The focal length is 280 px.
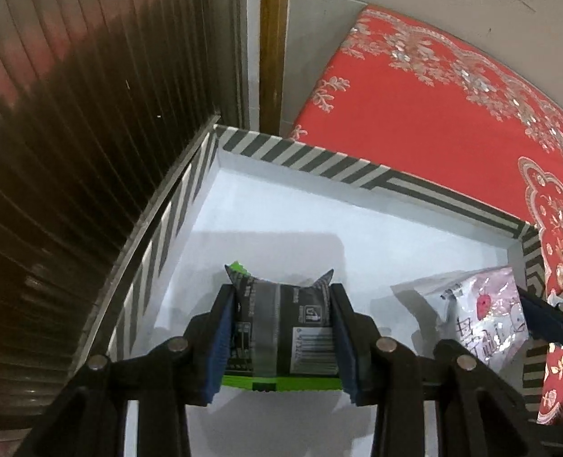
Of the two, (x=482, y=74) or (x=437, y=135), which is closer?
(x=437, y=135)

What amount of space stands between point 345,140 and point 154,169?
292 mm

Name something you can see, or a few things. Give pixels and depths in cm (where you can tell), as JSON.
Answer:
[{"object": "striped box", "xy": [329, 172], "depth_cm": 14.6}, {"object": "pink packet", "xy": [483, 316], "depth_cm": 9.9}, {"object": "red patterned tablecloth", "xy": [442, 104], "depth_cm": 22.8}, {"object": "ribbed metal shutter", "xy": [36, 136]}]

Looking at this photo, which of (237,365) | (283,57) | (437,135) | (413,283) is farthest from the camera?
(283,57)

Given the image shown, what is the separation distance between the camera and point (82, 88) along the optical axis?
18.6 cm

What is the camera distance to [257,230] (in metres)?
0.150

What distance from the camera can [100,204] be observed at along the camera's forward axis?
278mm

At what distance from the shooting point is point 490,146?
0.685 ft

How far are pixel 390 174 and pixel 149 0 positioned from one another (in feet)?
1.013

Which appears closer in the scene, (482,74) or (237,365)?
(237,365)

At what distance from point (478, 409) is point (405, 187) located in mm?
118

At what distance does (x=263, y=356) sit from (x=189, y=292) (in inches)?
2.40

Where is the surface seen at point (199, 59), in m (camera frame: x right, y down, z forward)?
(-0.126, -0.259, 0.353)

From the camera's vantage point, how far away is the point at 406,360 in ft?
0.219

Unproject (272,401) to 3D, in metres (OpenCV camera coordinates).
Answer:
(-0.004, 0.081, 0.112)

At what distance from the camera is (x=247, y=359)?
0.294 ft

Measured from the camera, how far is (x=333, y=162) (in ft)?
0.459

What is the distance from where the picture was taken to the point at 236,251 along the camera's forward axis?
0.473 feet
